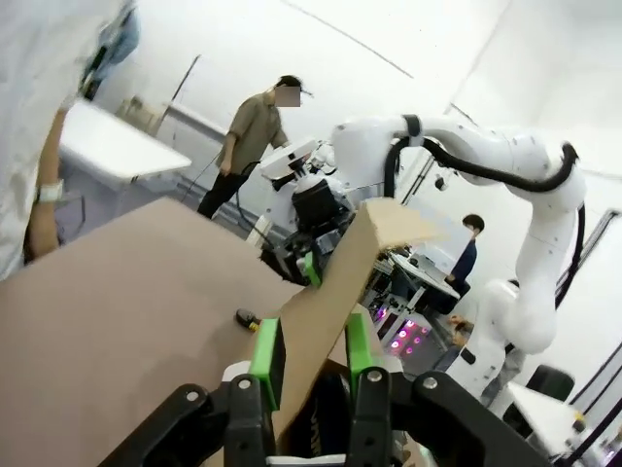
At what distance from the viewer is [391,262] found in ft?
8.476

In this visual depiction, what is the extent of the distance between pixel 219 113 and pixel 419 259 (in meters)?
2.756

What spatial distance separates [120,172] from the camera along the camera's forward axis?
779mm

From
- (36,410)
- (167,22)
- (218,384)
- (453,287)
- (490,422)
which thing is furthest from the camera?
(167,22)

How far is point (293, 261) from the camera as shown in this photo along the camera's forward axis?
1.257ft

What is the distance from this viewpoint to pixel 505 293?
756 mm

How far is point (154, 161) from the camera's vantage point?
1022 mm

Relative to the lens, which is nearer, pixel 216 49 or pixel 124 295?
pixel 124 295

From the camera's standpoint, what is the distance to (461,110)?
384.2cm

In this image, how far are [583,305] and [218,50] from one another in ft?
14.735

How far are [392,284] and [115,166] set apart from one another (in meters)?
2.404

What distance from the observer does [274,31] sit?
3588 mm

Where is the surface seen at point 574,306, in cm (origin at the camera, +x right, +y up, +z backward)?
(214.0, -55.3, -225.7)

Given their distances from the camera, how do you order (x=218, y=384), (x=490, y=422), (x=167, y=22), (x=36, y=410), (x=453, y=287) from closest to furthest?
(x=490, y=422) < (x=36, y=410) < (x=218, y=384) < (x=453, y=287) < (x=167, y=22)

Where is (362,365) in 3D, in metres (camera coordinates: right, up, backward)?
(0.017, -0.043, -0.113)

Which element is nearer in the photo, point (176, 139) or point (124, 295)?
point (124, 295)

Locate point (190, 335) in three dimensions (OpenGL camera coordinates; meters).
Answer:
(-0.157, -0.125, -0.427)

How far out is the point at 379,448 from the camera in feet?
0.257

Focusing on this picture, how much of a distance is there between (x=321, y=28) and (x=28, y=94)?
160.40 inches

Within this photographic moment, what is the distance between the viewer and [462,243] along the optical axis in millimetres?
2393

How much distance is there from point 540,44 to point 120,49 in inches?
192.90

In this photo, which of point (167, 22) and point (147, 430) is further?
point (167, 22)

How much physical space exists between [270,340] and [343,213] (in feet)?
1.039
